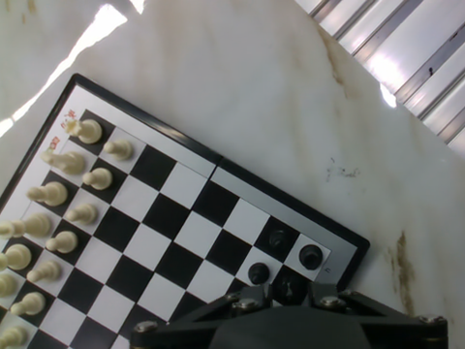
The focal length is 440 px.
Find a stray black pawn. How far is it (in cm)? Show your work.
Pixel: (311, 256)
Edge pixels: (302, 248), (319, 265)
Size in the image = √((319 − 302)² + (265 − 248)²) = 24 px
Actual size ≈ 1.4 cm
Distance = focal length × actual size / size in the image = 440 × 1.4 / 24 = 25.7 cm
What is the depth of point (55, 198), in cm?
27.1
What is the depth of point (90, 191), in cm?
27.8
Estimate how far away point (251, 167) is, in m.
0.293
